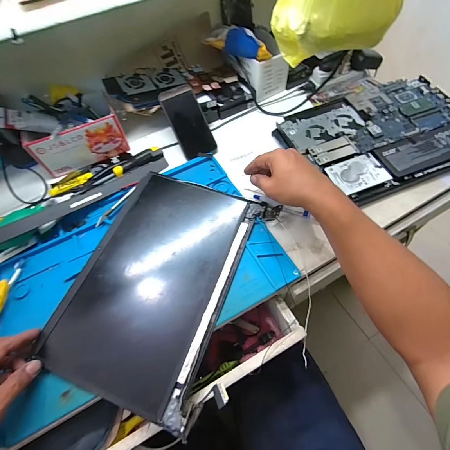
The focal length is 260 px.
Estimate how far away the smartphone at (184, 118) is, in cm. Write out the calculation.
Edge pixels: (172, 88), (203, 156)
Real size across the view ~ 15.7 cm
Size in the image = sqrt((203 - 172)**2 + (156 - 88)**2) = 75 px
Distance = focal length * real size / size in the image = 260 * 15.7 / 75 = 54.4 cm
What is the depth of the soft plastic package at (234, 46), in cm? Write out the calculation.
Edge pixels: (207, 37), (271, 58)
Real size across the view ~ 14.1 cm
Size in the image = sqrt((271 - 207)**2 + (58 - 37)**2) = 67 px
Distance = focal length * real size / size in the image = 260 * 14.1 / 67 = 54.7 cm
